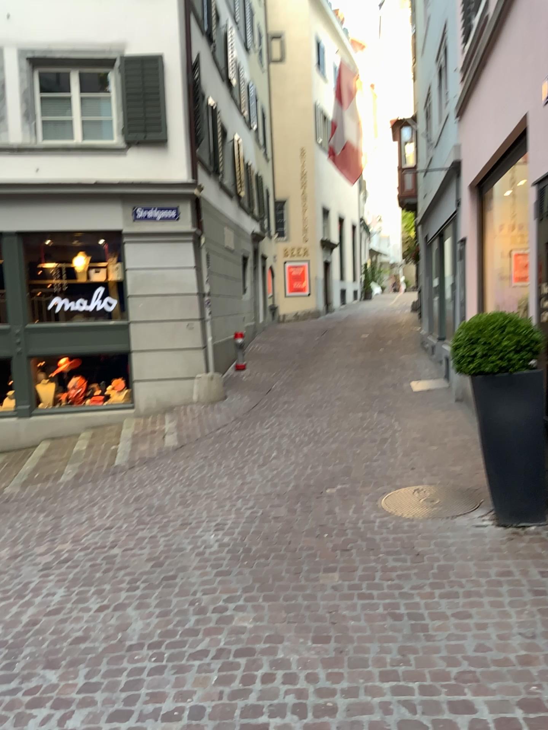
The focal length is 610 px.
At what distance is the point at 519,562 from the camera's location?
3248 millimetres

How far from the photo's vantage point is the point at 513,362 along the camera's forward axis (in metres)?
3.68

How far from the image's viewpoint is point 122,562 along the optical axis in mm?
3848

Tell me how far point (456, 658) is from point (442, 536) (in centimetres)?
129

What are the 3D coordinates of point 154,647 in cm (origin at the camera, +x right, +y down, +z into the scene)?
(-54, 132, 276)

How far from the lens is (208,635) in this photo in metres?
2.80

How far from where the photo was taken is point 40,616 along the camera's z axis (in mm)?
3219

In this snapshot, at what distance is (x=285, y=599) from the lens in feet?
10.1

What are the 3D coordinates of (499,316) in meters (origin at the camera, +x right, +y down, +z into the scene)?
(1.47, -0.26, 3.94)

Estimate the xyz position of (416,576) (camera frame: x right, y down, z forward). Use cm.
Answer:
(76, 116, 320)

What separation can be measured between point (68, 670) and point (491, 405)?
274 cm

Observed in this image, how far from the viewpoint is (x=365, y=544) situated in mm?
3678

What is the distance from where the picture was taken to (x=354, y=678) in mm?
2369

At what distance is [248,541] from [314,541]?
0.43 meters

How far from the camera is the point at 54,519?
16.3 feet

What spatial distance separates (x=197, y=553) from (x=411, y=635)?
161cm
